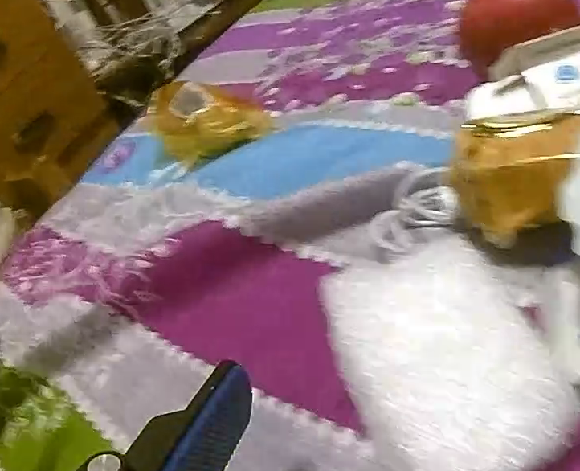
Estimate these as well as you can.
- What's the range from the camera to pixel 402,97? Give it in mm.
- approximately 289 mm
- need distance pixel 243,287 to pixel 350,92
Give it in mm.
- approximately 165 mm
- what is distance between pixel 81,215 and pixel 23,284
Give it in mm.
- approximately 73 mm
